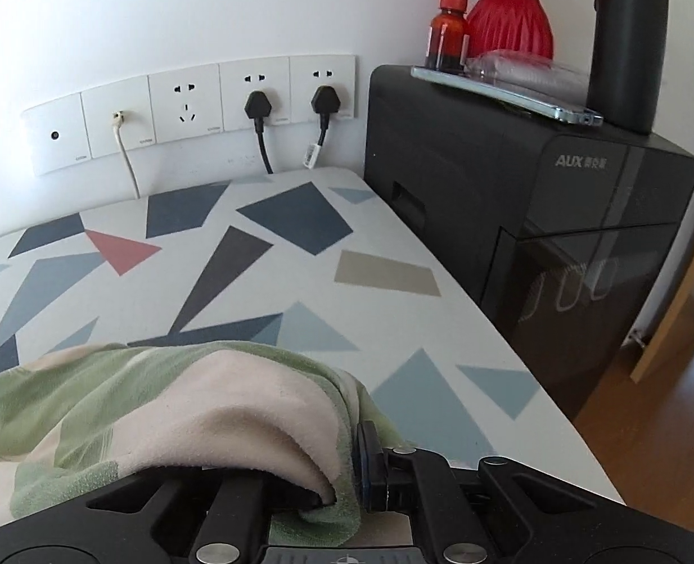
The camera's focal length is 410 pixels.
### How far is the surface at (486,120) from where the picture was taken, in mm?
about 303 millimetres

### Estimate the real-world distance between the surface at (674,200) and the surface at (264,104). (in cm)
about 47.7 centimetres

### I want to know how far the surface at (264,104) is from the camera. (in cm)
about 47.2 centimetres

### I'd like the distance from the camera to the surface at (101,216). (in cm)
about 44.6 centimetres

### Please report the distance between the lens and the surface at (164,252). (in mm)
about 375 millimetres

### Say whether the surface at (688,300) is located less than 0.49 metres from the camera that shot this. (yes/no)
no

